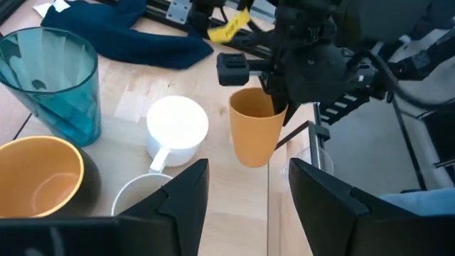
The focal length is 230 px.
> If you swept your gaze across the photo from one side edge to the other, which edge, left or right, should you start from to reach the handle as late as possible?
right
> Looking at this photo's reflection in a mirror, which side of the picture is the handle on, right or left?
right
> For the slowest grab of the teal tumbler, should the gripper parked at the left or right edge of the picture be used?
right
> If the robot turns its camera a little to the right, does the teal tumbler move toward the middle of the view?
no
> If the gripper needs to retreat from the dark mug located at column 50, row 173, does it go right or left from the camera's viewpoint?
right
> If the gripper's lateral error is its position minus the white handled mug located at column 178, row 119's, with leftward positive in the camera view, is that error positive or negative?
negative
